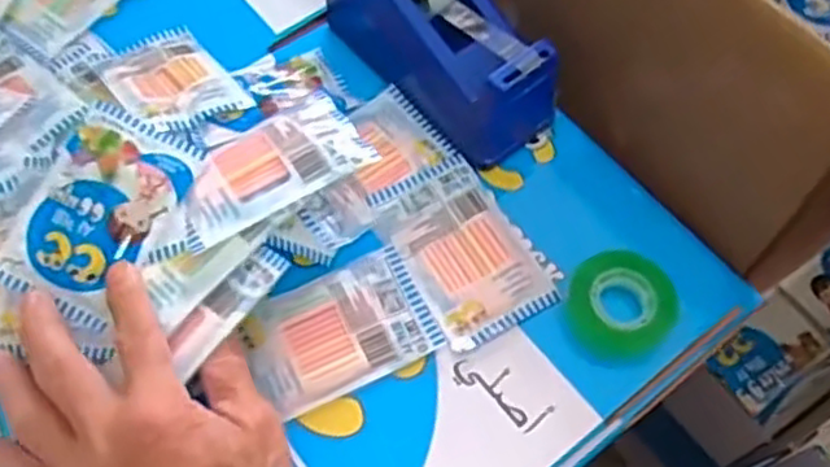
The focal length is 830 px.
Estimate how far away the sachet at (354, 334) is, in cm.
43.0
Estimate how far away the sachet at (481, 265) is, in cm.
45.4
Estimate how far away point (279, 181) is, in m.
0.419
